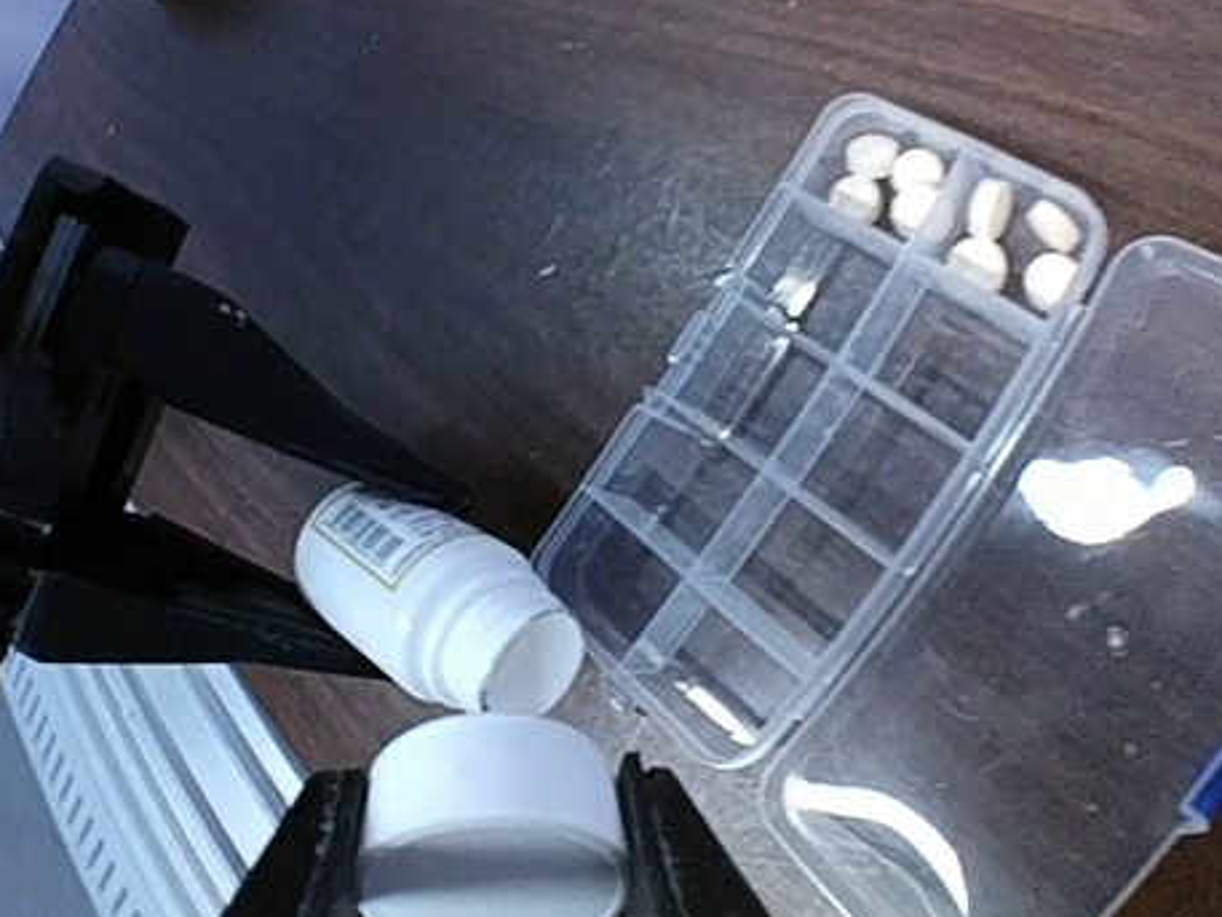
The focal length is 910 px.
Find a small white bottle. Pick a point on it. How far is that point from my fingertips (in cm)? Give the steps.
Where the fingertips would meet: pixel (493, 810), depth ≈ 9.2 cm
Small white bottle: pixel (439, 600), depth ≈ 15.0 cm
Ahead = object depth - fingertip depth = 15.0 - 9.2 = 5.8 cm
Right of the fingertips ≈ -0.8 cm
Down from the fingertips ≈ -0.8 cm
Total distance = √(ahead² + right² + down²) = √(5.8² + (-0.8)² + (-0.8)²) = 5.9 cm
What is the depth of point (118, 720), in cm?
29.1
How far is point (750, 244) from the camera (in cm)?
18.6
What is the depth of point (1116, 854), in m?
0.113
